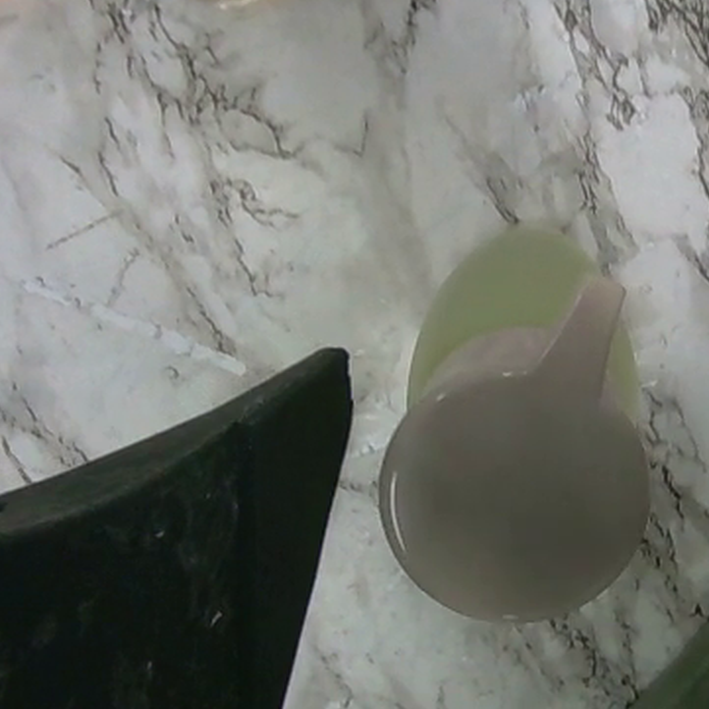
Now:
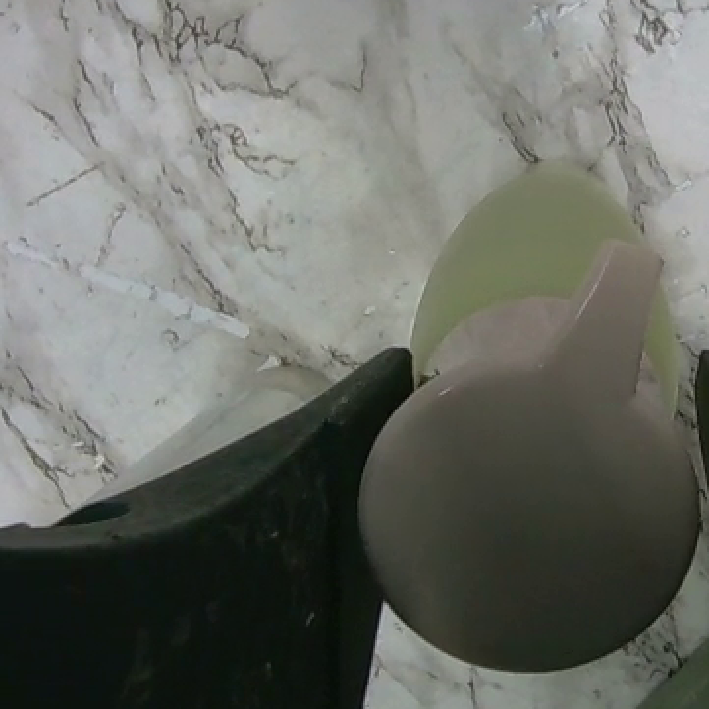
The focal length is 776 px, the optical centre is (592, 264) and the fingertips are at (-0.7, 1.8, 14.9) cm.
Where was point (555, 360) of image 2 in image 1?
[538, 366]
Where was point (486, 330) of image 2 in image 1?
[474, 350]
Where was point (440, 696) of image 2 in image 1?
out of view
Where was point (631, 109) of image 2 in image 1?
[602, 178]
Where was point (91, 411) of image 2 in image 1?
[89, 443]
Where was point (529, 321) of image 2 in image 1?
[512, 342]
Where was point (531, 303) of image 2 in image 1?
[513, 332]
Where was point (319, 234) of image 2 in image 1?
[316, 282]
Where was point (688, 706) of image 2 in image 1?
out of view
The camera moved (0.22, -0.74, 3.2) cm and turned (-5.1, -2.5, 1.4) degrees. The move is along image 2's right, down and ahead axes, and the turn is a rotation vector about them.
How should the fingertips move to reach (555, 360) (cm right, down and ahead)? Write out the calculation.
Same point in image 1: (538, 366)
Lens distortion: small
With the camera's turn undone = (538, 366) rotated by (5.1, 2.5, -1.4) degrees = (574, 297)
Shift in y = 297 - 360 = -63 px
Pixels from centre = 297 - 264 = 33 px
Depth = (focal length · move down - pixels from centre · move ahead) / shift = (776 · (-0.74) - 33 · 3.2) / (-63) = (-574.24 - 105.6) / (-63) = -679.84 / (-63) = 10.8 cm
Right of the camera = (x - centre x) · depth / focal length = (555 - 592) · 10.8 / 776 = -0.5 cm
Down from the camera = (y - centre y) · depth / focal length = (360 - 264) · 10.8 / 776 = 1.3 cm
From the fingertips = (right, down, depth) - fingertips = (-0.5, 1.3, 10.8) - (-0.7, 1.8, 14.9) = (0.2, -0.5, -4.1) cm
If I closed now, would that point be between the fingertips? no
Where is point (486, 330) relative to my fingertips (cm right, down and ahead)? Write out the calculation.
Same point in image 1: (474, 350)
Lens distortion: small
With the camera's turn undone = (474, 350) rotated by (5.1, 2.5, -1.4) degrees = (510, 283)
Shift in y = 283 - 330 = -47 px
Pixels from centre = 283 - 264 = 19 px
Depth = (focal length · move down - pixels from centre · move ahead) / shift = (776 · (-0.74) - 19 · 3.2) / (-47) = (-574.24 - 60.8) / (-47) = -635.04 / (-47) = 13.5 cm
Right of the camera = (x - centre x) · depth / focal length = (486 - 592) · 13.5 / 776 = -1.8 cm
Down from the camera = (y - centre y) · depth / focal length = (330 - 264) · 13.5 / 776 = 1.1 cm
From the fingertips = (right, down, depth) - fingertips = (-1.8, 1.1, 13.5) - (-0.7, 1.8, 14.9) = (-1.1, -0.7, -1.4) cm
If I closed now, would that point be between the fingertips? maybe
